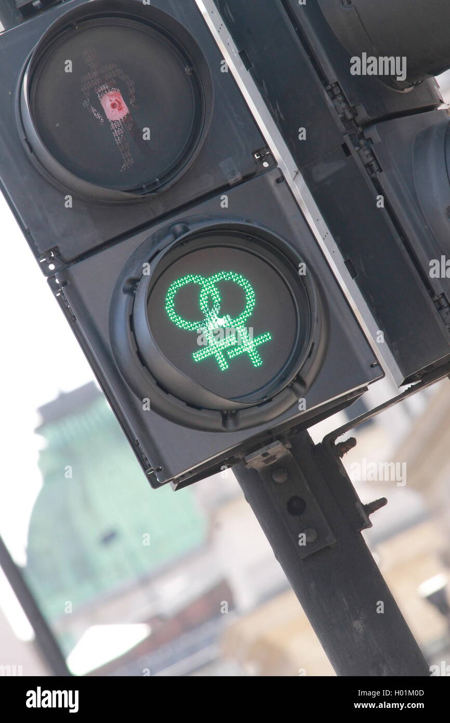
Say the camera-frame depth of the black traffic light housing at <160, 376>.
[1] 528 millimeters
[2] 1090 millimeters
2
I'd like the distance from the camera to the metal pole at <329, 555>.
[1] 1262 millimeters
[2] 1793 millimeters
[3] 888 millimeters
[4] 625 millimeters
1
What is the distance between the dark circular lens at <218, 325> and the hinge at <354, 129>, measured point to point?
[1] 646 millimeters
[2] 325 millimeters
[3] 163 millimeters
2
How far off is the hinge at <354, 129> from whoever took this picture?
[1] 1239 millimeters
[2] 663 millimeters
1
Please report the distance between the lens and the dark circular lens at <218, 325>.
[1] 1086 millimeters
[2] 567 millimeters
1
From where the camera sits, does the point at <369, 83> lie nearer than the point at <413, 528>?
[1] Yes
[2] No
1
